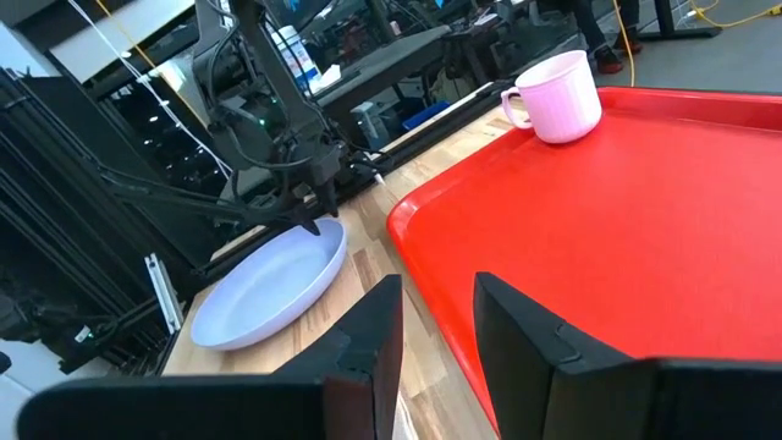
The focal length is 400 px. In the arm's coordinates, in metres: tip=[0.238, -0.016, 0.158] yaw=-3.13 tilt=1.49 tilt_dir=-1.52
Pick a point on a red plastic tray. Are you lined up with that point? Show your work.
Red plastic tray: at (623, 220)
Going straight down, the gripper lands: below the picture
Gap right in the picture ≈ 0.121 m
Gap up in the picture ≈ 0.222 m
Picture right, in the arm's axes = (cos(yaw), sin(yaw)) = (cos(-3.13), sin(-3.13)) = (-1.000, -0.012)
Picture up, in the arm's axes = (-sin(yaw), cos(yaw)) = (0.012, -1.000)
Move = gap right × picture right + gap up × picture up = 0.121 × (-1.000, -0.012) + 0.222 × (0.012, -1.000) = (-0.118, -0.223) m
New position = tip + move = (0.238, -0.016) + (-0.118, -0.223) = (0.120, -0.239) m
Length of the move = √((-0.118)² + (-0.223)²) = 0.252 m
Lined up (within 0.02 m)? 0.252 ≥ 0.02, so no
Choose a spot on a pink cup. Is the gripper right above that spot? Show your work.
Pink cup: at (555, 89)
Going straight down, the gripper lands: below the picture
Gap right in the picture ≈ 0.154 m
Gap up in the picture ≈ 0.397 m
Picture right, in the arm's axes = (cos(yaw), sin(yaw)) = (cos(-3.13), sin(-3.13)) = (-1.000, -0.012)
Picture up, in the arm's axes = (-sin(yaw), cos(yaw)) = (0.012, -1.000)
Move = gap right × picture right + gap up × picture up = 0.154 × (-1.000, -0.012) + 0.397 × (0.012, -1.000) = (-0.149, -0.399) m
New position = tip + move = (0.238, -0.016) + (-0.149, -0.399) = (0.089, -0.415) m
Length of the move = √((-0.149)² + (-0.399)²) = 0.426 m
Lined up (within 0.02 m)? 0.426 ≥ 0.02, so no
